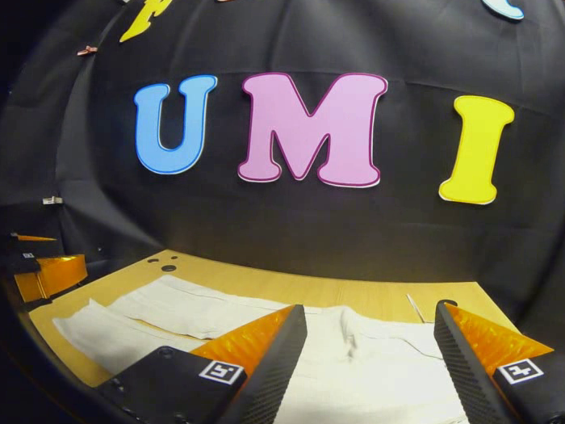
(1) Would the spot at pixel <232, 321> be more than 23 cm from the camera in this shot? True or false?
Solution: True.
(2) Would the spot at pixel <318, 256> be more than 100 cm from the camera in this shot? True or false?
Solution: False.
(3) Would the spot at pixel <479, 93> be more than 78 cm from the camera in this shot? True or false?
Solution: False.
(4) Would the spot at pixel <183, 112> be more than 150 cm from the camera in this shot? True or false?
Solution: False.
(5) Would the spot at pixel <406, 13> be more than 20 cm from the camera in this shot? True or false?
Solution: True.
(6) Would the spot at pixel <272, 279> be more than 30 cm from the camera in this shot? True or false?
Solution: True.
